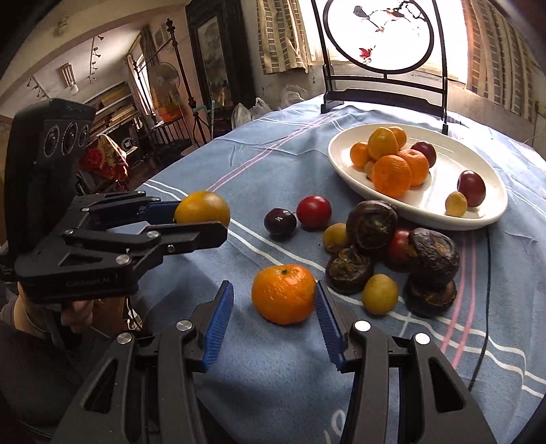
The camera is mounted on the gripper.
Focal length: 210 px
[request] If the photo were rotated 90 degrees clockwise, which would be further right: the orange mandarin seen at (284, 294) or the red plum seen at (314, 212)?
[reply] the red plum
[request] If you read the image row by row starting at the top edge, which of the red plum seen at (314, 212) or the orange mandarin seen at (284, 294) comes up first?
[reply] the red plum
[request] If I tell someone to run a cable straight from the camera to one object, which needs more cable, the orange mandarin seen at (284, 294) or the dark plum seen at (281, 221)?
[reply] the dark plum
[request] In a depth map where nearer surfaces are rendered brighter, which of the red plum seen at (314, 212) or the orange mandarin seen at (284, 294) would appear brighter?
[reply] the orange mandarin
